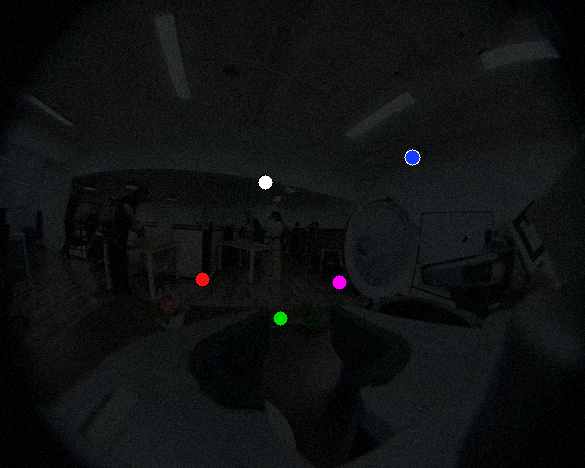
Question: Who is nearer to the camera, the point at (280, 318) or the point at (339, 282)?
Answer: point at (280, 318)

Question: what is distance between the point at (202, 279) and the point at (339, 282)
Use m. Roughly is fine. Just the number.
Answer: 2.8

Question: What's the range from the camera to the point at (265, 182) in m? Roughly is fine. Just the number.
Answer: 2.7

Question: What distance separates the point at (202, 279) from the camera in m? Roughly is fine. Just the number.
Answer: 2.3

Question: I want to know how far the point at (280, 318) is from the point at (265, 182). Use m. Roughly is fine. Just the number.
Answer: 2.7

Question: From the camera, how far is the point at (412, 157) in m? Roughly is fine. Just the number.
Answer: 2.0

